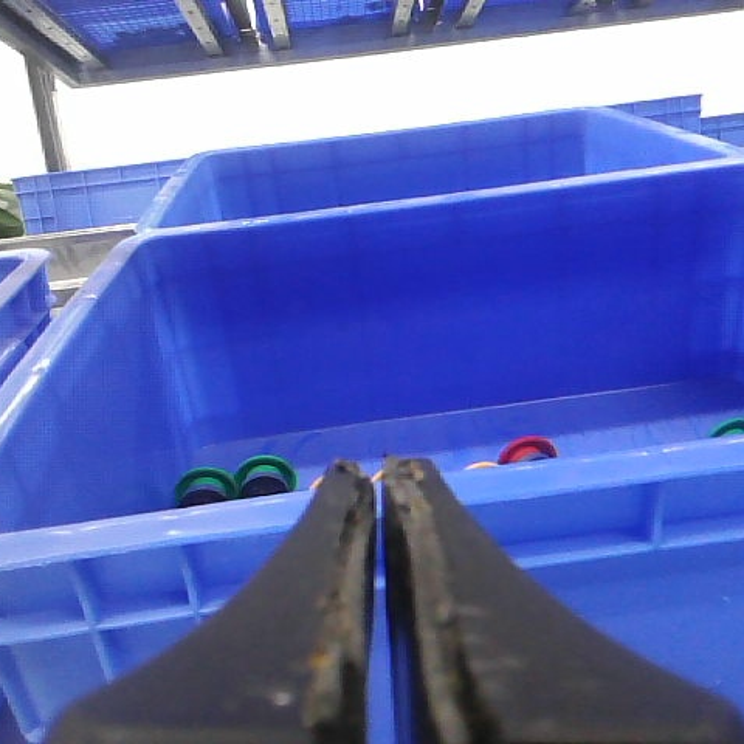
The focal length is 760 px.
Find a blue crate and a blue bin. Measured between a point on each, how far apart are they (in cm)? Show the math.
Blue crate: at (299, 177), depth ~ 78.5 cm
Blue bin: at (616, 313), depth ~ 53.5 cm
Difference across the image ~ 28.7 cm
Depth difference = 78.5 - 53.5 = 25.0 cm
Straight-line distance = sqrt(difference across the image**2 + depth difference**2) = sqrt(28.7**2 + 25.0**2) = 38.1 cm
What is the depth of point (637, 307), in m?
0.53
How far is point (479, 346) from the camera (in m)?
0.53
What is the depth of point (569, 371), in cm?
54.8
